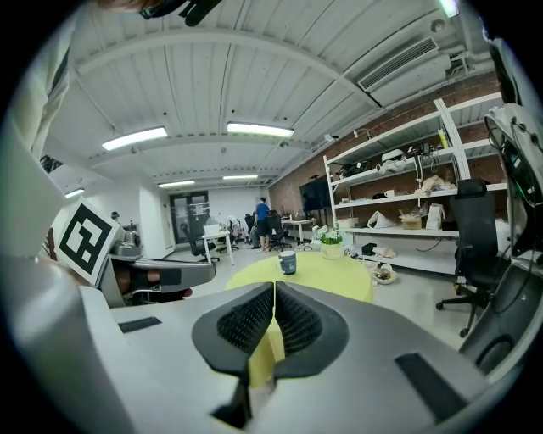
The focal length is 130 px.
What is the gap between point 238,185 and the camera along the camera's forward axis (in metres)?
6.21

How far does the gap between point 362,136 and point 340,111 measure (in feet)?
2.51

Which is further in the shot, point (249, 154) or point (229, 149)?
point (249, 154)

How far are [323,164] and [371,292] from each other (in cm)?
374.8

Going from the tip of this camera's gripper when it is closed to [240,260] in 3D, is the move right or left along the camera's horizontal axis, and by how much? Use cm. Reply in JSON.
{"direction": "left", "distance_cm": 91.8}

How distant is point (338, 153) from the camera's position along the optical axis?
286.9 centimetres

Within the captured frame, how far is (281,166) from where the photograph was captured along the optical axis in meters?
5.37

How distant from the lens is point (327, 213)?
128.93 inches

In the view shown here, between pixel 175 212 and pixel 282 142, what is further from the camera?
pixel 175 212

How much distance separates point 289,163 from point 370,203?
3.96 m

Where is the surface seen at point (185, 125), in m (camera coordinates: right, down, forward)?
(-1.857, -1.954, 2.039)

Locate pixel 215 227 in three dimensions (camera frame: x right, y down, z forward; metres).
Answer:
(-1.496, 0.242, 3.114)

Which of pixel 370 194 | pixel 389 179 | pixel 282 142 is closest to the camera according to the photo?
pixel 389 179

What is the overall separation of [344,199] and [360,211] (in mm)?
679

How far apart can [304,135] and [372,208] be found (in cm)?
261.2

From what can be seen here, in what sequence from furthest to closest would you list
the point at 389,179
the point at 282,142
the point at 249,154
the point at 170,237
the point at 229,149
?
the point at 170,237 > the point at 249,154 > the point at 229,149 > the point at 282,142 > the point at 389,179

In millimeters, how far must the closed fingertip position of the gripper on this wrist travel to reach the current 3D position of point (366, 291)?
430

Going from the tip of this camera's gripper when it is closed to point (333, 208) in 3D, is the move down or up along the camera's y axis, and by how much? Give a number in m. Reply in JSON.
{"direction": "up", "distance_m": 0.235}

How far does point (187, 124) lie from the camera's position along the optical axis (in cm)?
202.2

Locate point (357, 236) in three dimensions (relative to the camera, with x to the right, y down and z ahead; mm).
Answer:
(1907, 425, 2586)

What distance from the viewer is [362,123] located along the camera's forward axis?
80.40 inches

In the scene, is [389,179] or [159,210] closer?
[389,179]

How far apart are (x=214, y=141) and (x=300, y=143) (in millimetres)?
2474

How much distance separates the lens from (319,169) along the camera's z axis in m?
3.60

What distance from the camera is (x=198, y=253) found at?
302.2cm

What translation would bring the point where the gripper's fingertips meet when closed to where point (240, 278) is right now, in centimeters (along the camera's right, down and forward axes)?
(-15.6, 24.7, 48.5)

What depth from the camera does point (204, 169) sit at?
430.2cm
